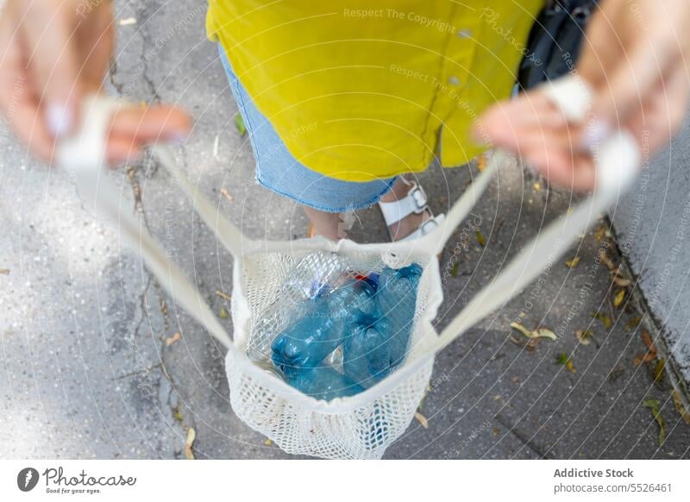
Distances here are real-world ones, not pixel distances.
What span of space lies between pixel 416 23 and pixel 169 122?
18cm

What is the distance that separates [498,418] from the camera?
679 millimetres

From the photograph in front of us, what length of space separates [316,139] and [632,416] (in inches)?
20.3

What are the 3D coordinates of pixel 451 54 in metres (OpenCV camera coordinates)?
(0.08, -0.15, 0.40)

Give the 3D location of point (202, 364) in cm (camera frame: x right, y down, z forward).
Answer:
(-19, 15, 71)

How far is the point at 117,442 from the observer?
26.2 inches

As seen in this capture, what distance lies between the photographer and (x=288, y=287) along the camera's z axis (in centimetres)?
65

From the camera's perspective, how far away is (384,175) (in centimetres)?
54

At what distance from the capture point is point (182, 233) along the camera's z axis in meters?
0.74

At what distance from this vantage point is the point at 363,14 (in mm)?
367

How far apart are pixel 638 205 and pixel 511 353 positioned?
0.24m

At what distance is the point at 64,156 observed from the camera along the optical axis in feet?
1.20

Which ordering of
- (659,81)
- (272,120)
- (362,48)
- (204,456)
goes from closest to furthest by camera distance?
1. (659,81)
2. (362,48)
3. (272,120)
4. (204,456)

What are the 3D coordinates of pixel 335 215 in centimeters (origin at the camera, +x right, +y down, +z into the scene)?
(-1, -4, 67)

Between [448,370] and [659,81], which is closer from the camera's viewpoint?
[659,81]

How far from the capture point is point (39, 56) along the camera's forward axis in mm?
293

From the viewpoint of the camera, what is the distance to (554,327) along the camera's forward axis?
700 millimetres

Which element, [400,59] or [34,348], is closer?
[400,59]

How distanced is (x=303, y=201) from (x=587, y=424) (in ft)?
1.46

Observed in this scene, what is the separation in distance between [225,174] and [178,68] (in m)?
0.16

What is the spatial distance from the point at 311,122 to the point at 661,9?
0.26m

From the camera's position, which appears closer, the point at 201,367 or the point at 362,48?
the point at 362,48

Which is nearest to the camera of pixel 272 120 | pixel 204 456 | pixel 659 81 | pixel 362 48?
pixel 659 81
